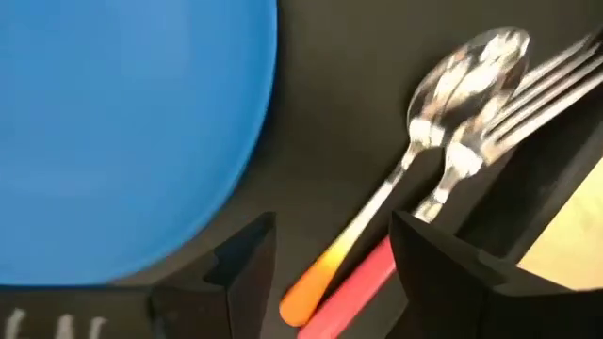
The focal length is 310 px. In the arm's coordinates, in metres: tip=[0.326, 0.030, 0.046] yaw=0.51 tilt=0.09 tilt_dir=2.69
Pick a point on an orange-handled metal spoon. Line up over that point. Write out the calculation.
Orange-handled metal spoon: at (427, 131)
Where the gripper would land: (328, 185)
Error right in the image ≈ 0.043 m
Error up in the image ≈ 0.028 m
Image right, in the arm's axes = (cos(yaw), sin(yaw)) = (cos(0.51), sin(0.51)) = (0.873, 0.488)
Image up, in the arm's axes = (-sin(yaw), cos(yaw)) = (-0.488, 0.873)
Move = error right × image right + error up × image up = 0.043 × (0.873, 0.488) + 0.028 × (-0.488, 0.873) = (0.024, 0.045) m
Goal = tip + move = (0.326, 0.030) + (0.024, 0.045) = (0.350, 0.075) m
Distance to move = √(0.024² + 0.045²) = 0.051 m
Lined up to begin with (within 0.02 m)? 0.051 ≥ 0.02, so no
